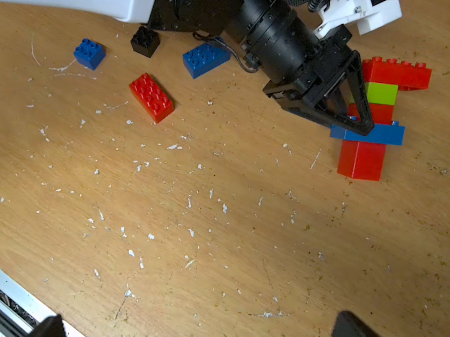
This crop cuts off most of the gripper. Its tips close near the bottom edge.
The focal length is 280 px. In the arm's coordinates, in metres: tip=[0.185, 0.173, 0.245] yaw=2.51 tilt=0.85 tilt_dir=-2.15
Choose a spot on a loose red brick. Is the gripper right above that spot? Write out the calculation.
Loose red brick: at (151, 97)
Going straight down, the gripper lands at: (204, 302)
Error right in the picture ≈ -0.072 m
Error up in the picture ≈ 0.240 m
Picture right, in the arm's axes = (cos(yaw), sin(yaw)) = (cos(2.51), sin(2.51)) = (-0.807, 0.590)
Picture up, in the arm's axes = (-sin(yaw), cos(yaw)) = (-0.590, -0.807)
Move = error right × picture right + error up × picture up = -0.072 × (-0.807, 0.590) + 0.240 × (-0.590, -0.807) = (-0.083, -0.236) m
New position = tip + move = (0.185, 0.173) + (-0.083, -0.236) = (0.102, -0.063) m
Distance to move = √((-0.083)² + (-0.236)²) = 0.250 m
Lined up (within 0.02 m)? 0.250 ≥ 0.02, so no
